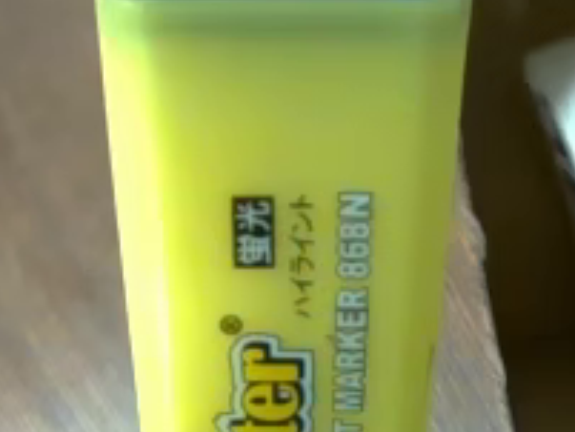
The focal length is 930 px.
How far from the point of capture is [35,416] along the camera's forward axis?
32.1 cm

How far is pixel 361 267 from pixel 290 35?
0.02 meters

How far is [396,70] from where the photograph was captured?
0.207 feet

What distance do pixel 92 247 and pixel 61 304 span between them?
0.02 m

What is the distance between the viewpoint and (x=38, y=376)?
0.32 meters

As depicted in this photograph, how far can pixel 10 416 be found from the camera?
323mm

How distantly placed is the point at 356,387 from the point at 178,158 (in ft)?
0.08

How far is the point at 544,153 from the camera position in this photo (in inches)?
10.57

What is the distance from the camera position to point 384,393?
2.91 inches

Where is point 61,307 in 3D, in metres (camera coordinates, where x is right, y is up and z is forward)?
(-0.075, -0.031, 0.309)

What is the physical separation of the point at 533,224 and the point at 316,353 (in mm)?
215

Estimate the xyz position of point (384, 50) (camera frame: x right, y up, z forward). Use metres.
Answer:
(0.007, 0.011, 0.063)

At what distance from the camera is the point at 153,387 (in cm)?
7.5

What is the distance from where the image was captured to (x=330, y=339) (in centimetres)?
7.2

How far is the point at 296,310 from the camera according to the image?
71 millimetres

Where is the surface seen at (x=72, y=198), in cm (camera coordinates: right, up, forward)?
(-6.9, 0.5, 29.8)
